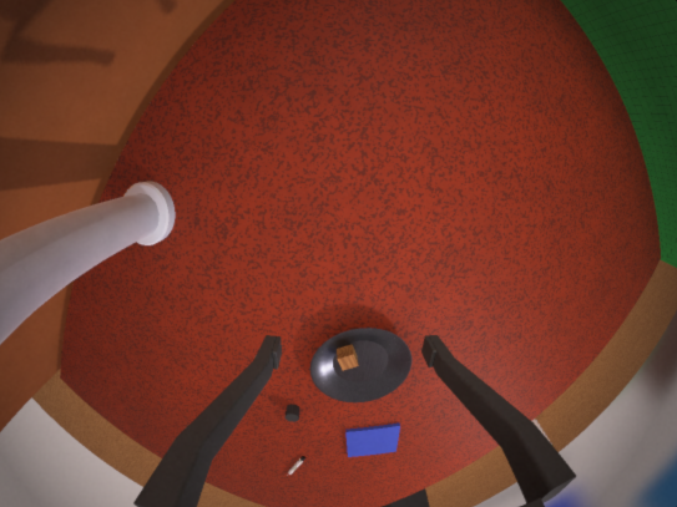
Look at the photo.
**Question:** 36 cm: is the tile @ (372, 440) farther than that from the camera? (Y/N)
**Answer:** Y

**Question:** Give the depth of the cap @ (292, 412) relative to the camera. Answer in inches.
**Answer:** 16.5 in, roughly.

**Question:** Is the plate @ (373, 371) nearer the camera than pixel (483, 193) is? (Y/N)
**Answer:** N

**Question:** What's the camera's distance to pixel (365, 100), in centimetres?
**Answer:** Somewhere near 29.4 cm.

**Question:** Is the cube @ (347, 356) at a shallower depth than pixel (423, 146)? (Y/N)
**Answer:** N

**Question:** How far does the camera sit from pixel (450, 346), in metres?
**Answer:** Maybe 0.413 m.

